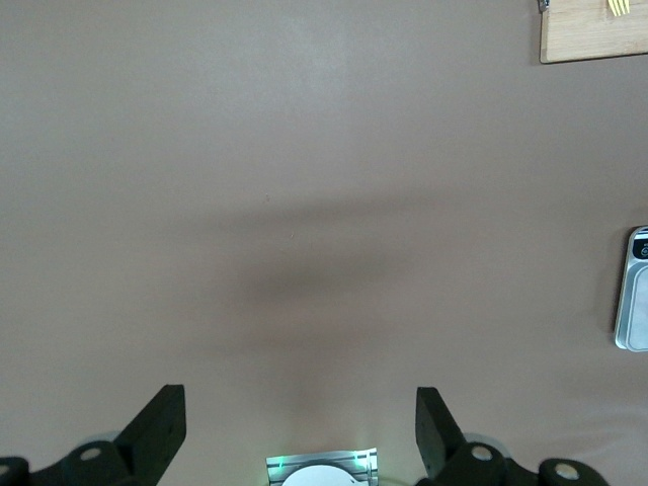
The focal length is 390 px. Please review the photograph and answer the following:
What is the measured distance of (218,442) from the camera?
673 mm

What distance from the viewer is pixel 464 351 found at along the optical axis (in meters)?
0.635

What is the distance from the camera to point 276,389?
0.643 m

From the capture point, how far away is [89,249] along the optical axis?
0.558m

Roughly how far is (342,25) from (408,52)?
0.292ft

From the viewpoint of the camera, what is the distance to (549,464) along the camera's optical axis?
9.9 centimetres

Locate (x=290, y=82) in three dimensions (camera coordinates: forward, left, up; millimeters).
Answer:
(501, 47, 211)

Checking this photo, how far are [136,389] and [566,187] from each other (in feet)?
2.393

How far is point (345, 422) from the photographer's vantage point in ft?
2.198

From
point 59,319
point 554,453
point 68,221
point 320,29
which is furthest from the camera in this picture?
point 554,453

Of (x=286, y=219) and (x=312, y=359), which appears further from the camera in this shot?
(x=312, y=359)

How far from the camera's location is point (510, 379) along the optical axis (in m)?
0.655

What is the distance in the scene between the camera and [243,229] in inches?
21.96

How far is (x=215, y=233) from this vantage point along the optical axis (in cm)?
55.8

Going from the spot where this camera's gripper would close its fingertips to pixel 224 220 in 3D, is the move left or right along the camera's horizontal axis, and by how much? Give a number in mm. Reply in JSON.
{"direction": "left", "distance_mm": 134}

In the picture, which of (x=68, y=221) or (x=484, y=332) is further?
(x=484, y=332)

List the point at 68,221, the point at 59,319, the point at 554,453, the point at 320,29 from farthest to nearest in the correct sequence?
1. the point at 554,453
2. the point at 59,319
3. the point at 68,221
4. the point at 320,29

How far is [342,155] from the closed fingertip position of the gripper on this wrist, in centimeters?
41.3

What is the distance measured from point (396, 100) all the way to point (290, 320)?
35.1 centimetres

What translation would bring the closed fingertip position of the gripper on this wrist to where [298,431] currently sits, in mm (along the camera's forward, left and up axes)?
(508, 39, -255)

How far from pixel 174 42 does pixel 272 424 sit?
0.594 meters

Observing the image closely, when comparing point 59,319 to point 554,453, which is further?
point 554,453

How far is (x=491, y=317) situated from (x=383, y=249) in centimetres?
21.2

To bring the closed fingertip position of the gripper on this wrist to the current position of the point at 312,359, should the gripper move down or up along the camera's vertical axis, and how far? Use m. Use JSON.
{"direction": "down", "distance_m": 0.118}

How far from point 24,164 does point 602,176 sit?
31.39 inches

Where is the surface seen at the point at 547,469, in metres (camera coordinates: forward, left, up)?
(0.097, -0.055, -0.055)

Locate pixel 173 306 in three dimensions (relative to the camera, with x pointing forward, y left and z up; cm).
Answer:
(59.1, 23.2, -8.9)
